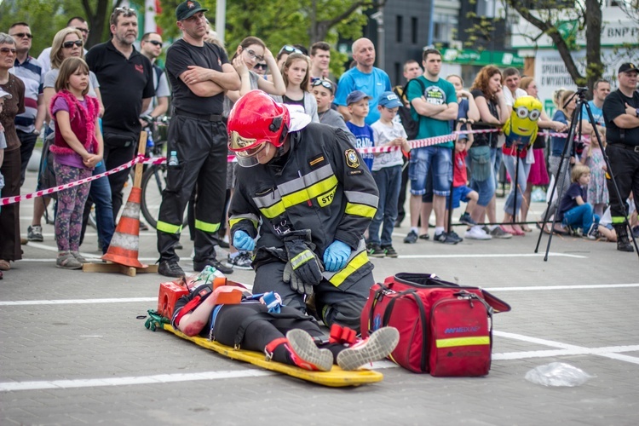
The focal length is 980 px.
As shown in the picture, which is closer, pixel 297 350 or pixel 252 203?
pixel 297 350

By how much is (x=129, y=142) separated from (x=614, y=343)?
613 centimetres

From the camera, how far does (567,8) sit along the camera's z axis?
1894 cm

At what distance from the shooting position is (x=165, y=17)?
4209 centimetres

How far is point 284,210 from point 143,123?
18.5 ft

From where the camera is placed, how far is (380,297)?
6.17 metres

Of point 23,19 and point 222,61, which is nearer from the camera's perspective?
point 222,61

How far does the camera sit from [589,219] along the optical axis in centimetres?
1453

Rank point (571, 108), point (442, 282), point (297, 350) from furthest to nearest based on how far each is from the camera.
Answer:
1. point (571, 108)
2. point (442, 282)
3. point (297, 350)

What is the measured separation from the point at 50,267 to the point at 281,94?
3097mm

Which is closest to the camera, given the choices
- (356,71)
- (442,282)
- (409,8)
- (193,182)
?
(442,282)

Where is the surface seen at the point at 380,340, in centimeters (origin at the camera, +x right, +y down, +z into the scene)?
(33, 69, 530)

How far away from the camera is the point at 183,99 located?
955cm

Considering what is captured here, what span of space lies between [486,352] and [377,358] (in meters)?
0.80

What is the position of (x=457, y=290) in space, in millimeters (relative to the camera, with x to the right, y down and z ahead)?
(843, 470, 5949)

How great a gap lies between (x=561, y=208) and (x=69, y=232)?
7.86 meters

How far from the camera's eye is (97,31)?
24.7 meters

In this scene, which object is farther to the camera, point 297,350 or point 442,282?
point 442,282

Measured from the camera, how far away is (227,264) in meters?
10.4

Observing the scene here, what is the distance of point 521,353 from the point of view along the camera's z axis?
21.6ft

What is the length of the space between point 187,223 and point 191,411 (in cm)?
827

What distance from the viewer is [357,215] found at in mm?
6805

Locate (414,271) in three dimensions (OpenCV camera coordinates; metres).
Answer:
(1.01, 0.62, 10.38)
